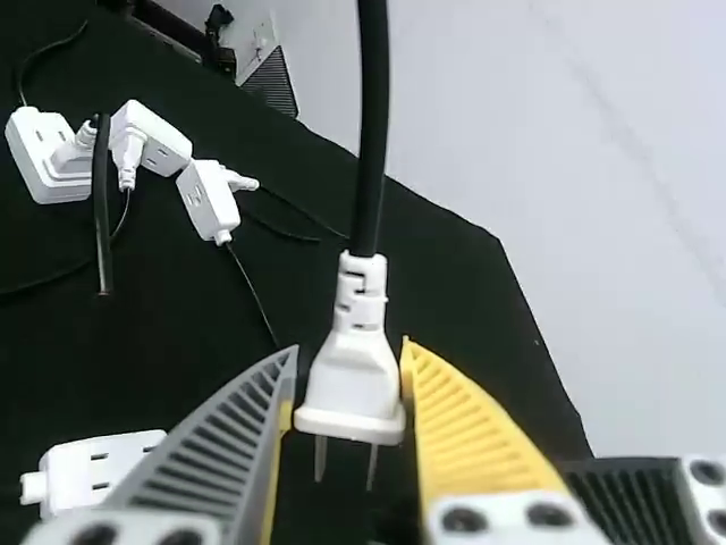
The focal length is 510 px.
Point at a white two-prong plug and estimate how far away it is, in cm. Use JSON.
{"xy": [352, 403], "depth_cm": 11.1}
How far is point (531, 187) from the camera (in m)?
0.833
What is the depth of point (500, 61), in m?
0.907
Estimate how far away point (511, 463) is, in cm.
8.3
